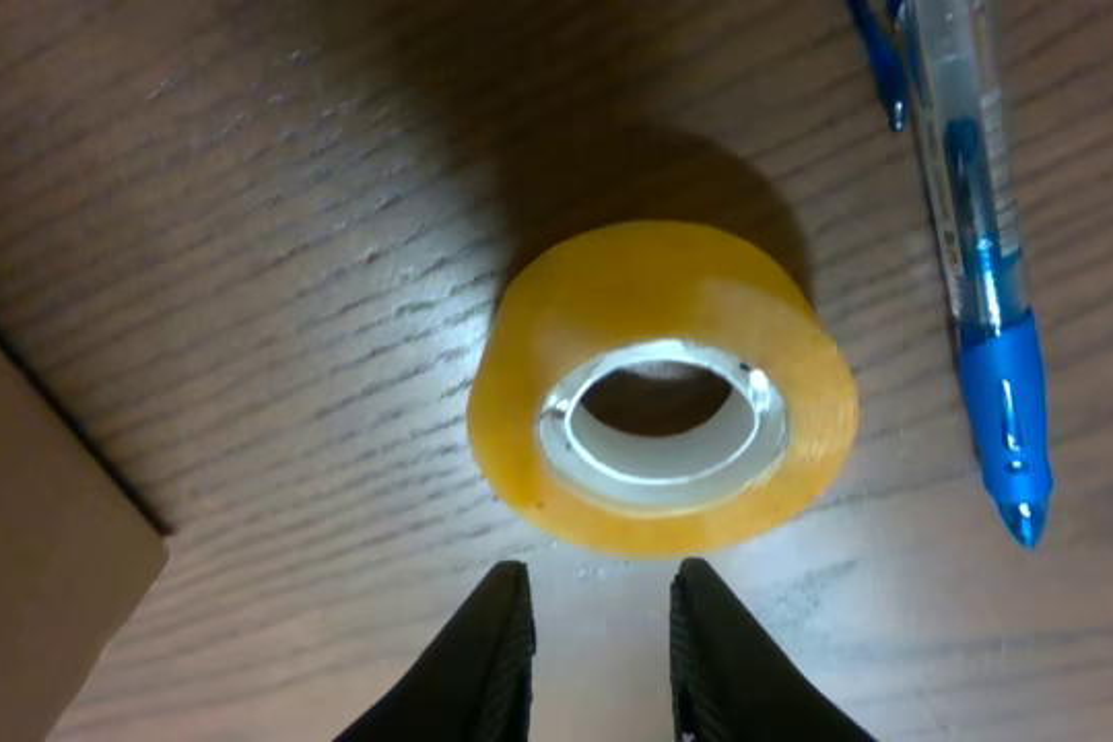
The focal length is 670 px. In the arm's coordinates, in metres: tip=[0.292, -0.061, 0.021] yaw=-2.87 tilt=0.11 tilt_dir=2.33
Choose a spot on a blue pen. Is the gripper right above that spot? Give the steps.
Blue pen: at (992, 299)
Spot straight below the gripper: (594, 531)
Offset right in the image ~ 0.060 m
Offset up in the image ~ 0.037 m
Image right, in the arm's axes = (cos(yaw), sin(yaw)) = (cos(-2.87), sin(-2.87)) = (-0.963, -0.268)
Image up, in the arm's axes = (-sin(yaw), cos(yaw)) = (0.268, -0.963)
Move = offset right * image right + offset up * image up = 0.060 * (-0.963, -0.268) + 0.037 * (0.268, -0.963) = (-0.048, -0.052) m
Target = tip + move = (0.292, -0.061) + (-0.048, -0.052) = (0.244, -0.113) m
Distance to move = sqrt((-0.048)**2 + (-0.052)**2) = 0.071 m
Lined up (within 0.02 m)? 0.071 >= 0.02, so no
